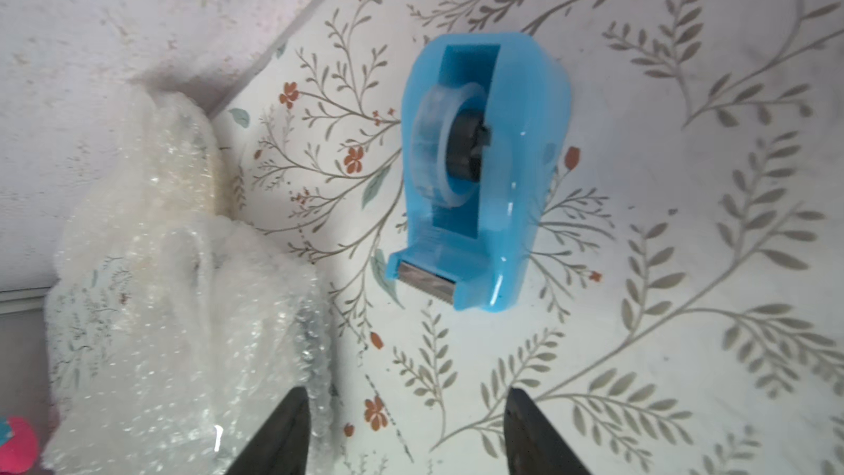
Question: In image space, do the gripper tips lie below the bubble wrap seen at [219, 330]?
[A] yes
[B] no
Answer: A

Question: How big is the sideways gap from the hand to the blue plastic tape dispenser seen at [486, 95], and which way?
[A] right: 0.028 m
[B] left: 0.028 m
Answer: A

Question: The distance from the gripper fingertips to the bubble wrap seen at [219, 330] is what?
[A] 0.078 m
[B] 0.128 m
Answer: B

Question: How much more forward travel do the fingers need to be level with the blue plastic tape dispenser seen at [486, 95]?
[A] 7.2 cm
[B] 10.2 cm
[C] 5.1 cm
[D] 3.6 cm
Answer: A

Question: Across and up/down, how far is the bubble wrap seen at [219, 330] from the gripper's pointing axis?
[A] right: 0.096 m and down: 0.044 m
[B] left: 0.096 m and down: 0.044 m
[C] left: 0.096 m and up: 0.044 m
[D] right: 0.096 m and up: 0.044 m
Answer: B

